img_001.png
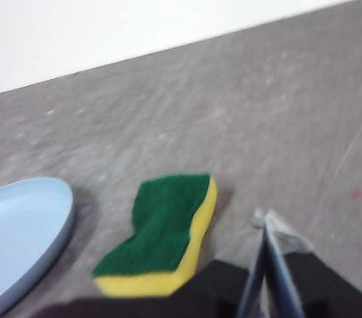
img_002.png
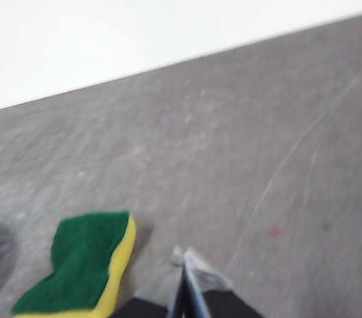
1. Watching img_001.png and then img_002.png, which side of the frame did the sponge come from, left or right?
right
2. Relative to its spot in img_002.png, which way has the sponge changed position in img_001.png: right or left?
right
